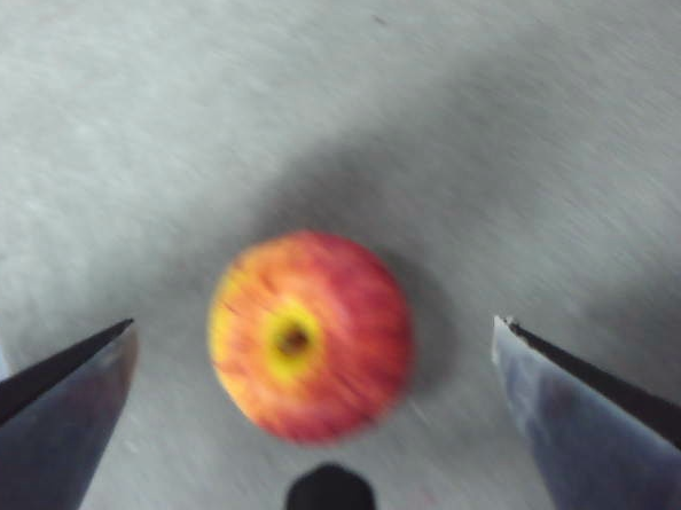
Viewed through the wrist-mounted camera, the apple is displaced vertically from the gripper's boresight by 1.9 cm down.
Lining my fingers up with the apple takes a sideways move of 0.3 cm left.
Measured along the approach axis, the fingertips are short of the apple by 2.7 cm.
